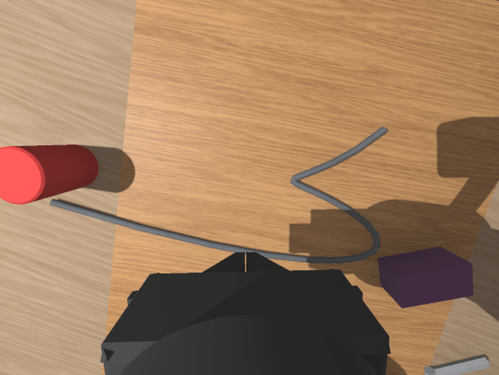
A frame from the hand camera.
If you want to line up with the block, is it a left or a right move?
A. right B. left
A

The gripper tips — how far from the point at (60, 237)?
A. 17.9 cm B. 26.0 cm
A

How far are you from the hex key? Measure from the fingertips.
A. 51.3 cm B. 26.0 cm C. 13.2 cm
B

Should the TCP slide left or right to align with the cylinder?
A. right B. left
B

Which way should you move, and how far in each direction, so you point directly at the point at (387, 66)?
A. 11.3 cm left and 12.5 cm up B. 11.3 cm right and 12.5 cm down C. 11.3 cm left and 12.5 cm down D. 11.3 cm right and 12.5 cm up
D

